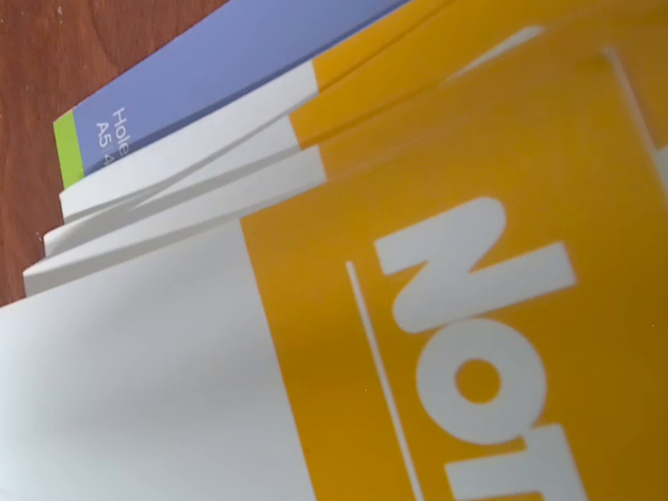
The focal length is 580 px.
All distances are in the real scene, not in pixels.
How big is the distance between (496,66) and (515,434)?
56mm

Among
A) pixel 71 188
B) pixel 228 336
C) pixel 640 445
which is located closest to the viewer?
pixel 640 445

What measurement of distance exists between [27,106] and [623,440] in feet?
0.594

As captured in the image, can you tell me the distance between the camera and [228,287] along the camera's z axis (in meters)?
0.119

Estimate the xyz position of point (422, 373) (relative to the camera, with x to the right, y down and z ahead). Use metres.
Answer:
(0.014, 0.020, 0.109)

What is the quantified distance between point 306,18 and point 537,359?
0.084 m

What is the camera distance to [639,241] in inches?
3.97

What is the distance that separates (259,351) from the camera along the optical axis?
0.118 m

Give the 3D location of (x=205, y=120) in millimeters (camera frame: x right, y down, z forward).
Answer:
(-32, -30, 142)

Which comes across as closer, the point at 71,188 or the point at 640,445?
the point at 640,445

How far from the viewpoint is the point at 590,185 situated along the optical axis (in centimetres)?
10.3

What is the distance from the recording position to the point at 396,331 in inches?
4.34

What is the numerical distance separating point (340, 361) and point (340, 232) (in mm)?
23

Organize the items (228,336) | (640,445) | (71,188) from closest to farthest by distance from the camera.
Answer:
(640,445)
(228,336)
(71,188)

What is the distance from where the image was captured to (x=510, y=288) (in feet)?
0.344

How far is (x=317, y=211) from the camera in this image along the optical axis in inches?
4.55

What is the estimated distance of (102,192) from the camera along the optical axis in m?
0.156

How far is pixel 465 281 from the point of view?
10.7 centimetres

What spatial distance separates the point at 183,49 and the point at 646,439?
4.92 inches

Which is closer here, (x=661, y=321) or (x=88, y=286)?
(x=661, y=321)

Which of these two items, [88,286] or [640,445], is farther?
[88,286]

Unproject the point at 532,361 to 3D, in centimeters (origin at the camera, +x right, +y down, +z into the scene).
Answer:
(2.9, 1.7, 10.4)

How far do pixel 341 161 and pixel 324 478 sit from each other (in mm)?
56
